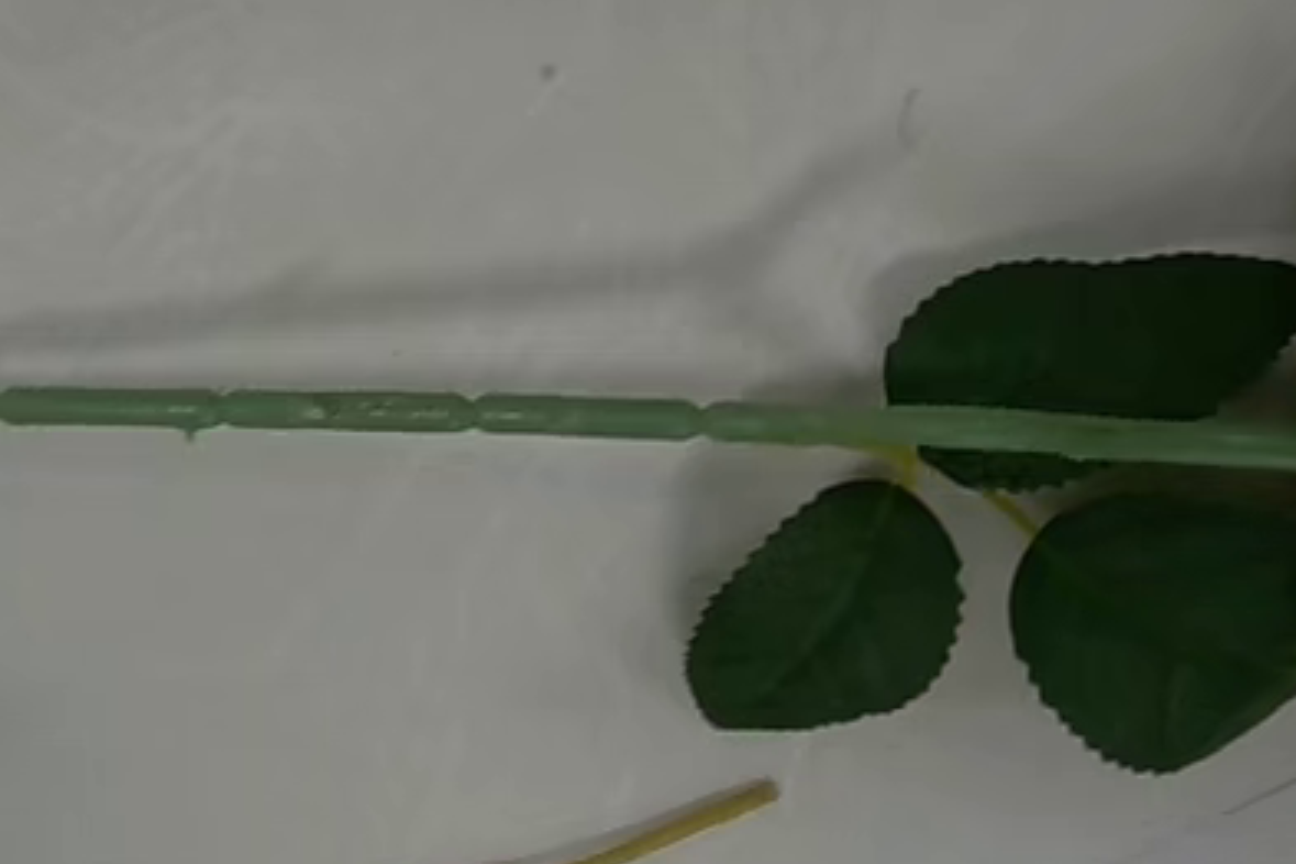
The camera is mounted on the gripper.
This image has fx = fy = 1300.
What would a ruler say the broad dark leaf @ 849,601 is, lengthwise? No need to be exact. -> 4 cm
